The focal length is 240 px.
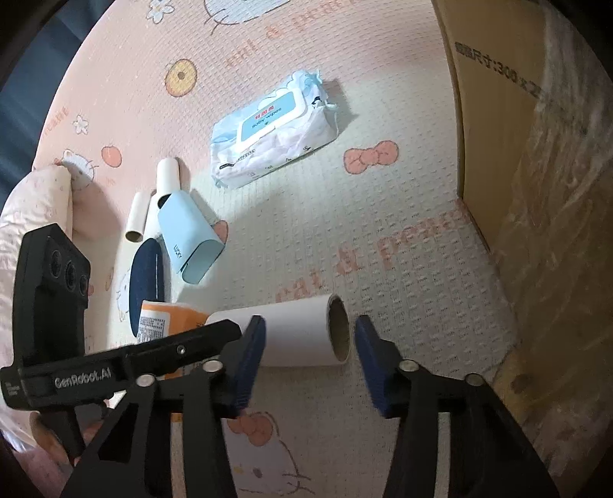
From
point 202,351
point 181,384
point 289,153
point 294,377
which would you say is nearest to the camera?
point 181,384

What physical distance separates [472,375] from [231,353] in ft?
0.307

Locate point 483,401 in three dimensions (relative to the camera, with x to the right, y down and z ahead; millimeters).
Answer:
(58, 48, 49)

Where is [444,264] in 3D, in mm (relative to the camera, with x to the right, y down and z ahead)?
(96, 6, 143)

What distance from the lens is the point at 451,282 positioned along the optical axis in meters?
0.137

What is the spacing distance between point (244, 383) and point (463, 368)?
0.132m

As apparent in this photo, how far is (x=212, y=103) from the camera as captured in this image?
0.291 meters

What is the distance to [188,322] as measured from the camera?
17.8 cm

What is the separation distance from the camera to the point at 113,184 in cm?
41.5

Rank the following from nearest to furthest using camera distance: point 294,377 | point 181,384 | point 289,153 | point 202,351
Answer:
point 181,384 < point 202,351 < point 294,377 < point 289,153

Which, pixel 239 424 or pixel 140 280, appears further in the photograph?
pixel 140 280

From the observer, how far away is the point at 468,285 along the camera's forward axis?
130mm

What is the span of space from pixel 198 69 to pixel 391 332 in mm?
413

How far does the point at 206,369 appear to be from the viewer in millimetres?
70

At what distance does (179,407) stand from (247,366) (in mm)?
31

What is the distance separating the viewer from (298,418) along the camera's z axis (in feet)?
0.493

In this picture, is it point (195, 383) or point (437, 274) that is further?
point (437, 274)

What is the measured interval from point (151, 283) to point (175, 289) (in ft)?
0.133

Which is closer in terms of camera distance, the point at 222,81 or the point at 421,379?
the point at 421,379

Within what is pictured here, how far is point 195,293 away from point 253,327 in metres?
0.183

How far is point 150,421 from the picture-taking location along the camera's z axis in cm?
4.5

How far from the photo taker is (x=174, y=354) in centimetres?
11.4

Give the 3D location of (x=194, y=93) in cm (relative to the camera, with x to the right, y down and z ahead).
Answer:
(-17.5, -25.9, 27.7)
